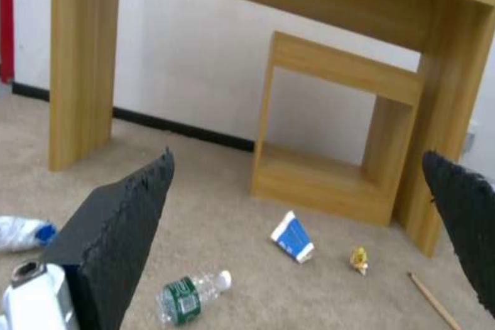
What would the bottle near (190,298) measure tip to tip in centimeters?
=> approximately 16.7 cm
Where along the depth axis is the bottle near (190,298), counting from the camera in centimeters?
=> approximately 62.9 cm
